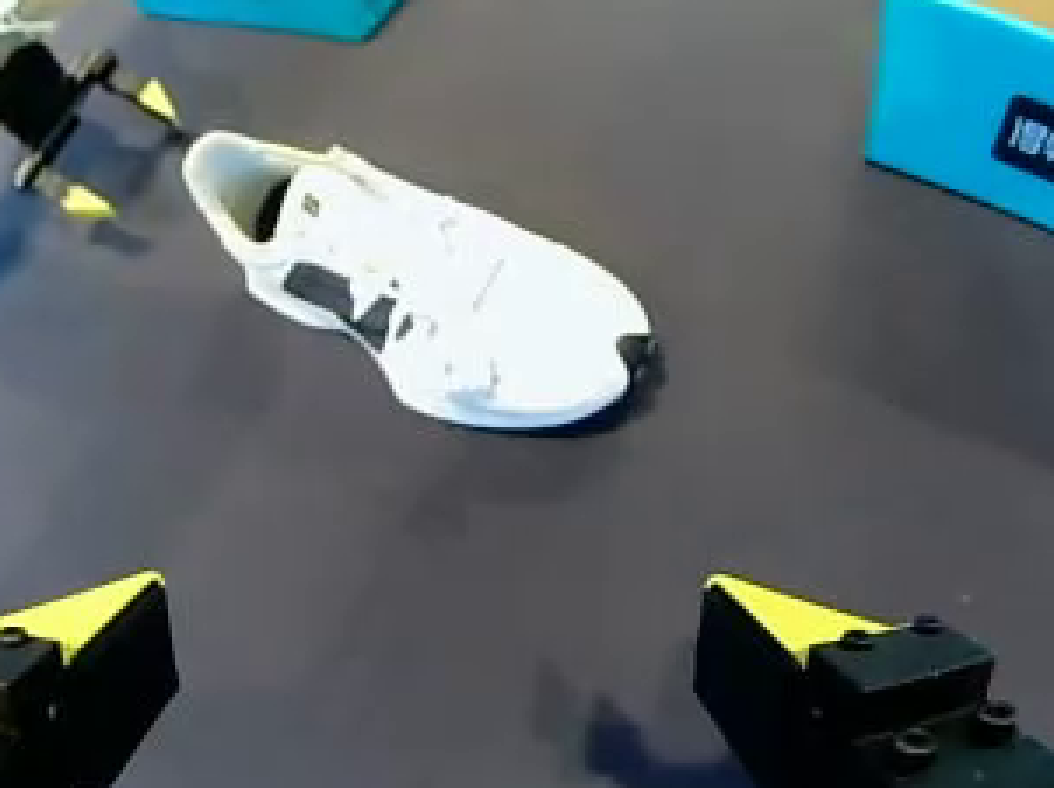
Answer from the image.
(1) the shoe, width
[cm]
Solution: About 10 cm.
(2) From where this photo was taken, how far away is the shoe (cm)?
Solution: About 38 cm.
